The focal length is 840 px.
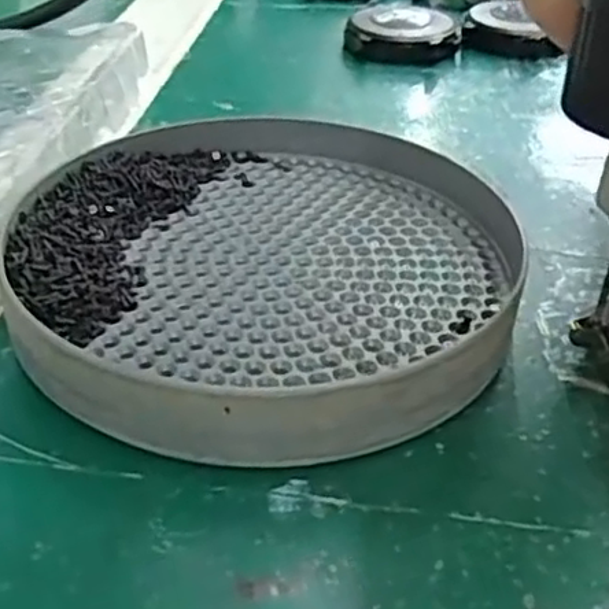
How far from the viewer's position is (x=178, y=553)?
0.137 metres

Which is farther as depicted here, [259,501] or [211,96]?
[211,96]

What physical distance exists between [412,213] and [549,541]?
0.095m

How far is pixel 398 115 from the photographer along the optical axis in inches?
11.54

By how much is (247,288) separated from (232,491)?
0.051 m

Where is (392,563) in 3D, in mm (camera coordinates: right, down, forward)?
(14, 42, 138)

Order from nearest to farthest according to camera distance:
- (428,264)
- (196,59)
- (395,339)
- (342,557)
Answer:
(342,557), (395,339), (428,264), (196,59)

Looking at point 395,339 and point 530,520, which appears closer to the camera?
point 530,520

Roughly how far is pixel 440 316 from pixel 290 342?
33 millimetres

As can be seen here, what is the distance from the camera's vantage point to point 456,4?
384mm

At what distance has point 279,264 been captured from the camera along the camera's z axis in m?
0.193

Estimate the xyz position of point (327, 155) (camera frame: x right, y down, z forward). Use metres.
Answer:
(0.006, -0.042, 0.235)

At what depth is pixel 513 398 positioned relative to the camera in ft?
0.562

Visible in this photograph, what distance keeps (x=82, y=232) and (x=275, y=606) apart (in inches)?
4.02

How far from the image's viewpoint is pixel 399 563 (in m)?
0.138

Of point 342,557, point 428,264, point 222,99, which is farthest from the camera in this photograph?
point 222,99

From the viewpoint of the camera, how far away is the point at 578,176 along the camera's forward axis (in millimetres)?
251

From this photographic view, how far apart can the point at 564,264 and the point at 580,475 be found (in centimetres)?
7.1

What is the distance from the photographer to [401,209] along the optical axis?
214 mm

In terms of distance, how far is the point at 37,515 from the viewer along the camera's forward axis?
0.466 feet

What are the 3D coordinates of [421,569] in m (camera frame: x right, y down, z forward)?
(0.019, 0.043, 0.137)

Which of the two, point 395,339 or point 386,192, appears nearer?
point 395,339
